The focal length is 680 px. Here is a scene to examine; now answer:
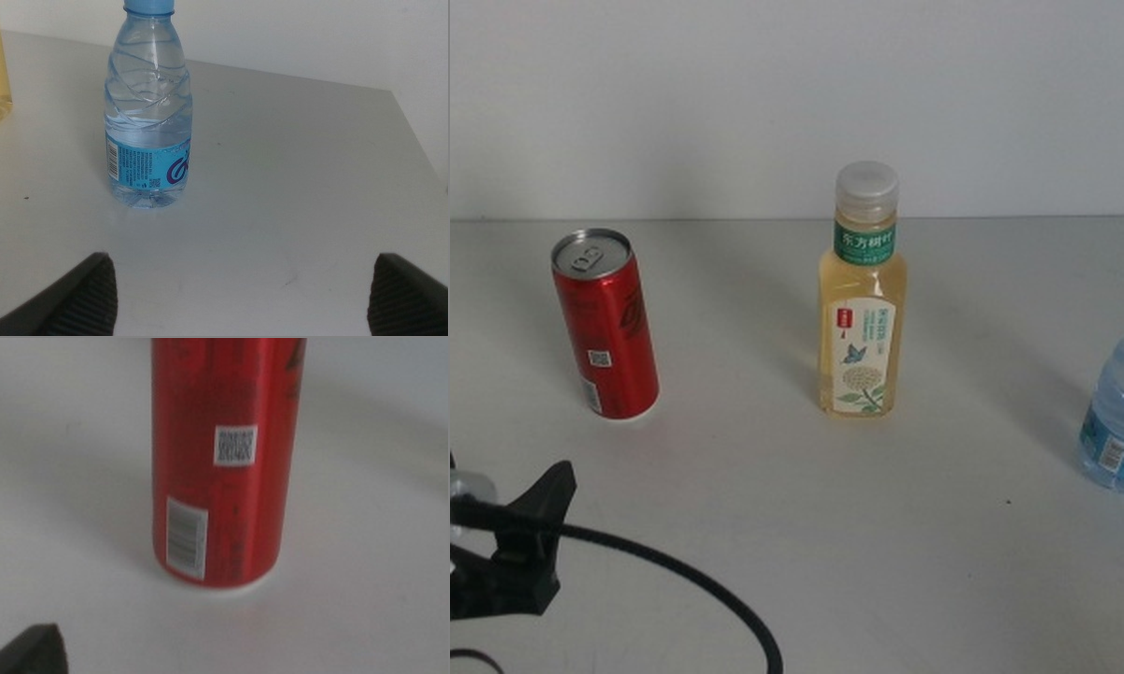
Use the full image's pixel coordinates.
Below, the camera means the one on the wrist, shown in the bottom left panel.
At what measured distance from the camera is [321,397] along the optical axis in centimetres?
44.1

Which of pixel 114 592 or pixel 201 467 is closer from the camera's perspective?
pixel 201 467

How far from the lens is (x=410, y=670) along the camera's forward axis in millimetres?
258

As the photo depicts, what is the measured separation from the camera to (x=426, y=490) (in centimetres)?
36.2

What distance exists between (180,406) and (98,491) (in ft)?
0.404

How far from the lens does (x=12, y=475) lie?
347 mm

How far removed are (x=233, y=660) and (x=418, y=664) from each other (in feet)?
0.237

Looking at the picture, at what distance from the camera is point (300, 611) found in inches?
11.05

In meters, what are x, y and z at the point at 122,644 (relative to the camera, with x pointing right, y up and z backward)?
(-0.039, -0.053, -0.262)

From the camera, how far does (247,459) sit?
9.43 inches

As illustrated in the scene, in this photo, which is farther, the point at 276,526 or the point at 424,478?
the point at 424,478

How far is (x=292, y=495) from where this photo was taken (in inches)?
13.69

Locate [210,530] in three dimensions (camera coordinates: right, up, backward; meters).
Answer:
(-0.005, -0.009, -0.260)

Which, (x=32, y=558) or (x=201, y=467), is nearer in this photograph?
(x=201, y=467)

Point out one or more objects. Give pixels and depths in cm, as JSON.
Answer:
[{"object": "red can", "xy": [225, 400], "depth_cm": 22.3}]

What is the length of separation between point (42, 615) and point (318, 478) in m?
0.164

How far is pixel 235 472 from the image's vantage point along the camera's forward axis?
24.2cm

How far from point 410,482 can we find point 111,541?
0.541ft
